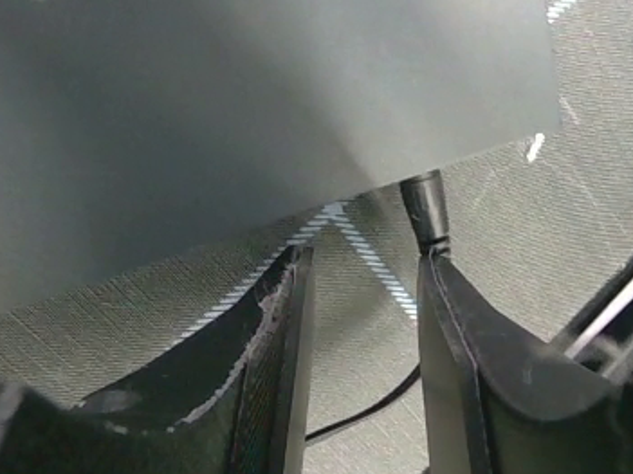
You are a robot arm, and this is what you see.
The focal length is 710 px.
distant one of point 413,96, point 278,391: point 413,96
point 130,47/point 603,422 closer to camera: point 603,422
point 256,305 camera range: 4.6 in
camera depth of point 157,83: 4.4 in
sensor-to-point 282,318 distance: 4.3 in
real distance point 282,318 to point 130,47: 1.9 in
